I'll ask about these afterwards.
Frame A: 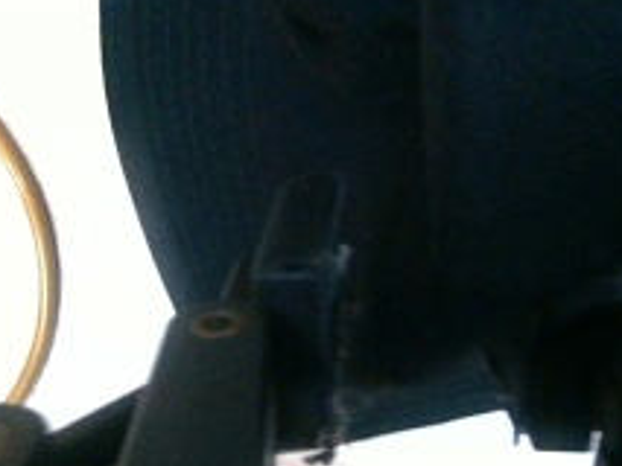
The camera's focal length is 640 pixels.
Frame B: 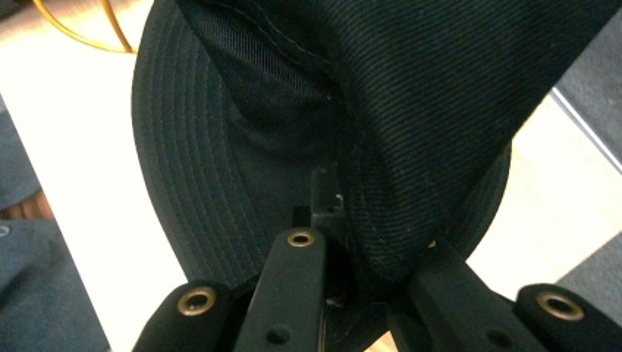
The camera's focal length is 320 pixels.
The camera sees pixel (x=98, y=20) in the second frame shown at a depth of 436 mm.
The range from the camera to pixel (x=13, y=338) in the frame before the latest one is 224 mm.
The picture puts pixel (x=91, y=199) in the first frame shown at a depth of 211 mm.
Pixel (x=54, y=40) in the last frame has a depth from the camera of 424 mm.
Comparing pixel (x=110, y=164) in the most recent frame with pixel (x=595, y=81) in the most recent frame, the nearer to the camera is pixel (x=110, y=164) in the most recent frame.
